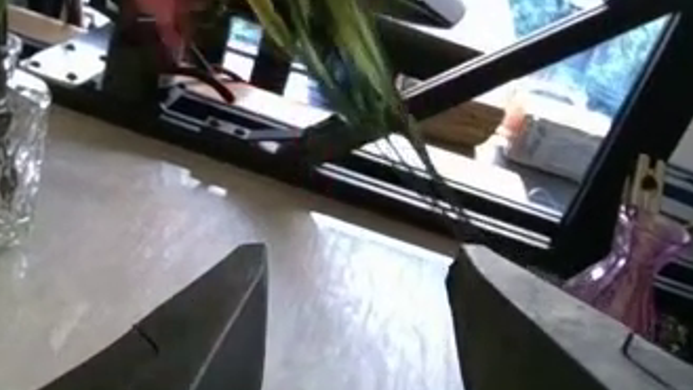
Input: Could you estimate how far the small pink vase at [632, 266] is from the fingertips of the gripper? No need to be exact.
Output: 34 centimeters.
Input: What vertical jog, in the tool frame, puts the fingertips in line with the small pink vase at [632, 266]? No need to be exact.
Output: Down: 14 centimeters.
